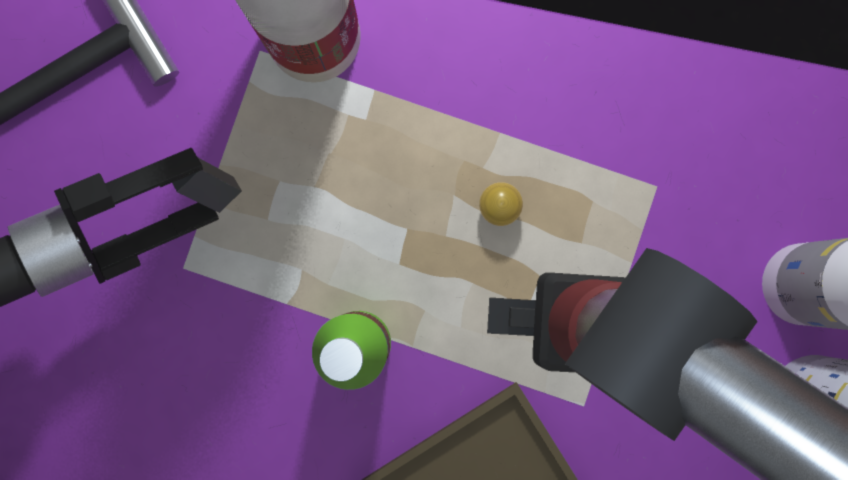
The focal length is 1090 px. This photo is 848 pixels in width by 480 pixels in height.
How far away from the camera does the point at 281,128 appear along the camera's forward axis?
1.012 m

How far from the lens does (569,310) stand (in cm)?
58.8

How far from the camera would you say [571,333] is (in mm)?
579

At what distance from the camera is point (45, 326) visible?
1.003m

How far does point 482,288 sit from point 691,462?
25.0 cm

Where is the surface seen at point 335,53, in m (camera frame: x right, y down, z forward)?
(-0.076, -0.160, 0.931)

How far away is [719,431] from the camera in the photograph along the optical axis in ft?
1.557

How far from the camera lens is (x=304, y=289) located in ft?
3.300

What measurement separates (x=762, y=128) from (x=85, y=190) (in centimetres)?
60.8

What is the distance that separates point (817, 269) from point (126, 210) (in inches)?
24.03

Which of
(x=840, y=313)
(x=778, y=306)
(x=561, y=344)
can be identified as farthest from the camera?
(x=778, y=306)

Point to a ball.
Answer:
(501,204)

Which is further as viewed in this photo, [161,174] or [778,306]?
[778,306]

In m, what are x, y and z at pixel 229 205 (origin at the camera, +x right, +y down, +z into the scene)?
(-0.181, -0.032, 1.009)

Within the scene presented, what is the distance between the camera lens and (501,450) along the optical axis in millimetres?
997

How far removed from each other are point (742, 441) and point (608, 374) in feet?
0.208

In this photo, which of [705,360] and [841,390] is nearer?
[705,360]

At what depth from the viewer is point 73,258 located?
86.4 centimetres
